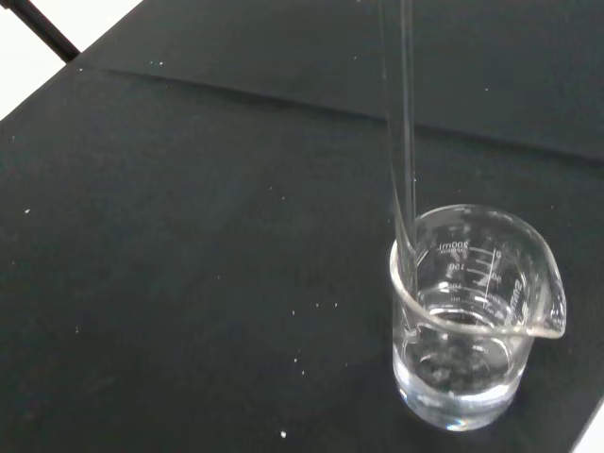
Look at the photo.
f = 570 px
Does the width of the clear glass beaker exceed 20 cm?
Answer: No.
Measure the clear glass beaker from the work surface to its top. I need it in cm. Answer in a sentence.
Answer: It's 9.6 cm tall.
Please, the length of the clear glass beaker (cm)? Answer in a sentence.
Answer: That's around 11.1 cm.
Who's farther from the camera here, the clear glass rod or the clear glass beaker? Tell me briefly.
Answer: The clear glass rod, I'd say.
